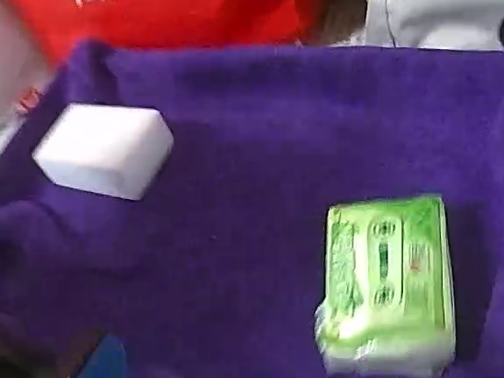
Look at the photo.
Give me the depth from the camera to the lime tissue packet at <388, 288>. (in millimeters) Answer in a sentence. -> In camera coordinates, the lime tissue packet at <388, 288> has a depth of 211 mm.
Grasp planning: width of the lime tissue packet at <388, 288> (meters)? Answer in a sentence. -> For the lime tissue packet at <388, 288>, the width is 0.053 m.
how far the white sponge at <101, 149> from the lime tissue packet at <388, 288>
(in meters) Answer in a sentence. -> The white sponge at <101, 149> and the lime tissue packet at <388, 288> sit about 0.193 m from each other.
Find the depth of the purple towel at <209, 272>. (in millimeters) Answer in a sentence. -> The camera is separated from the purple towel at <209, 272> by 268 mm.
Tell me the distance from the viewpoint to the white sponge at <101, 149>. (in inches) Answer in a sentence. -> Along the camera's viewing axis, the white sponge at <101, 149> is 11.9 in out.
